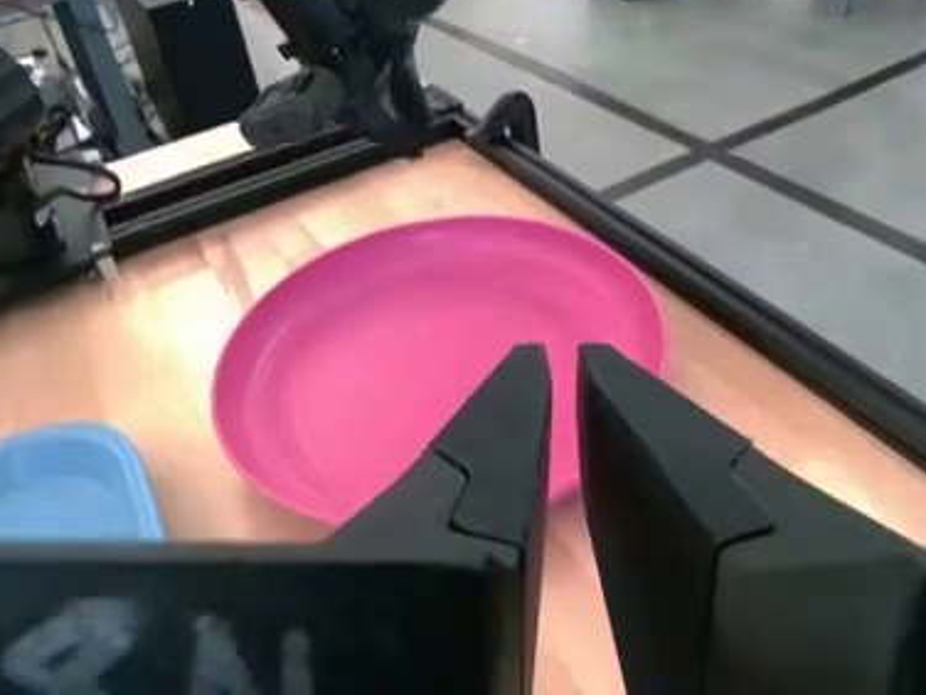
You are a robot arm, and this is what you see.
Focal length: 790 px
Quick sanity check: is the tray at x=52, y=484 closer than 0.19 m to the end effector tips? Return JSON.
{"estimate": false}
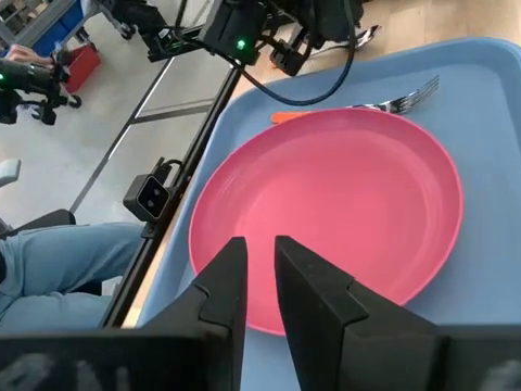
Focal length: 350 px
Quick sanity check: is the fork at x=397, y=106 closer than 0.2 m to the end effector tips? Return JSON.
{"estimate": false}
